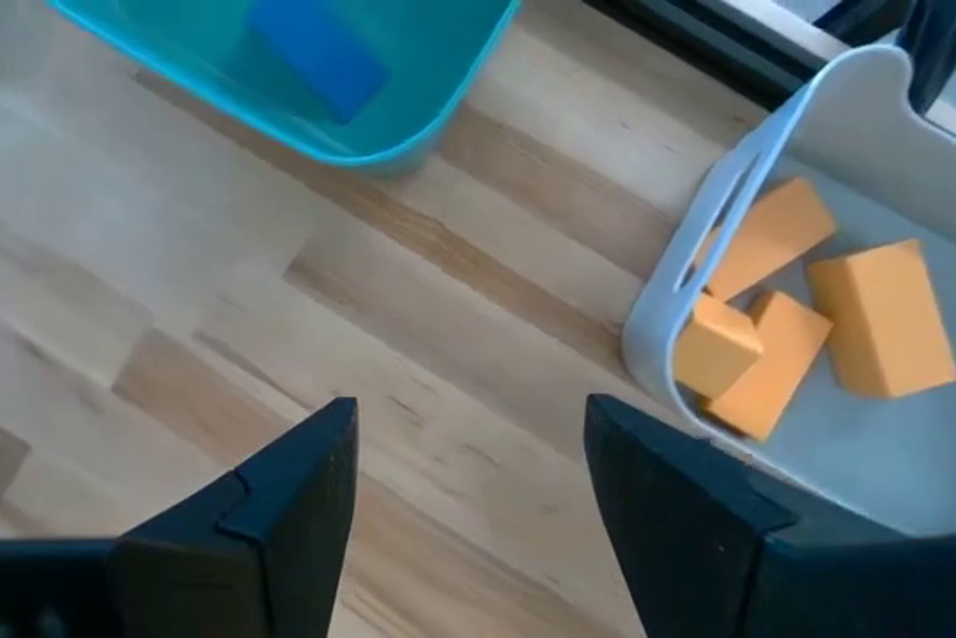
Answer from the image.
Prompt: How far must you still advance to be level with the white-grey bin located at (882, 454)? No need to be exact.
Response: 5 in

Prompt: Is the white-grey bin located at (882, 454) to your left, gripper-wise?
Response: No

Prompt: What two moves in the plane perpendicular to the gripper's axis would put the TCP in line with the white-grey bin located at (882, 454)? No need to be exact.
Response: 8 in to the right; 4 in down

